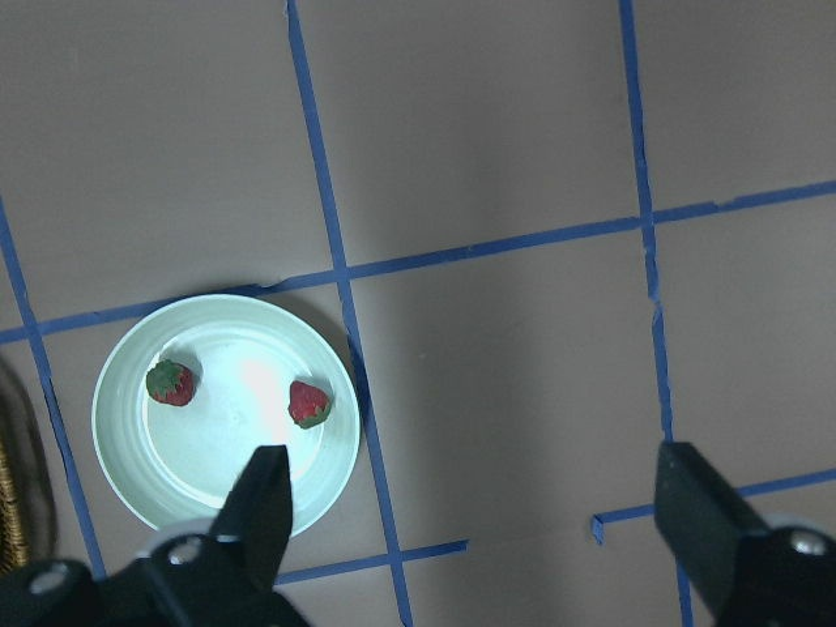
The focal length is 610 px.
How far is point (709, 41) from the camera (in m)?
0.451
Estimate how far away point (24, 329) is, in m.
0.462
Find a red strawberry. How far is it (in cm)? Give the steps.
Position in the image: (170, 382)
Edges: (170, 361), (170, 404)
Apparent size = 404 - 361 = 43 px
True size ≈ 3.2 cm
Distance from the camera = focal length · true size / apparent size = 610 · 3.2 / 43 = 45.4 cm
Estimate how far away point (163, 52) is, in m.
0.434
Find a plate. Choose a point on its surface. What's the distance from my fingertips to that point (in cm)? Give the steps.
Where the fingertips would meet: at (472, 460), depth ≈ 15.9 cm
Plate: at (173, 463), depth ≈ 47.7 cm
Ahead = object depth - fingertip depth = 47.7 - 15.9 = 31.8 cm
Right of the fingertips ≈ -21.1 cm
Down from the fingertips ≈ 8.0 cm
Distance = √(ahead² + right² + down²) = √(31.8² + (-21.1)² + 8.0²) = 39.0 cm
